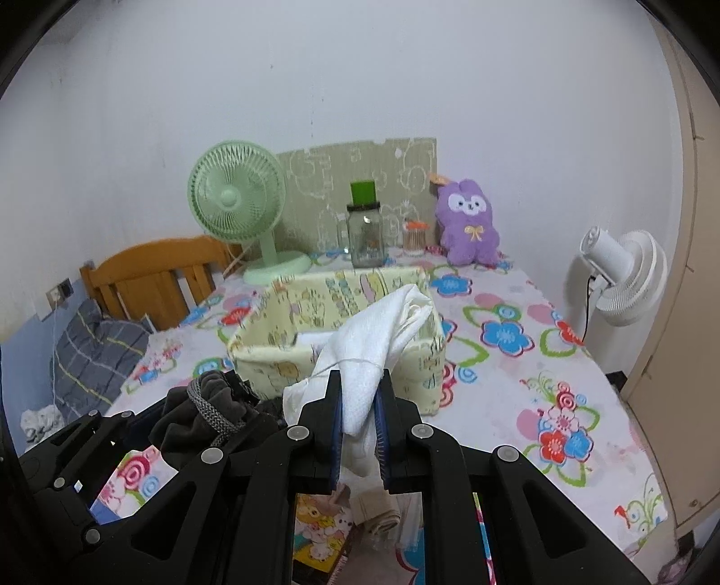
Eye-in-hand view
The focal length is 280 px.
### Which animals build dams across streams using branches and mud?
Beavers build dams from branches and mud.

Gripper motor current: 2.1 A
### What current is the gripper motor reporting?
2.1 A

### How far from the camera would you say point x=373, y=460 is (cm)?
11.0 cm.

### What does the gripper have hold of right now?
A white cloth

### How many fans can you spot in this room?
There are two fans.

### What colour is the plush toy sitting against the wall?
Purple

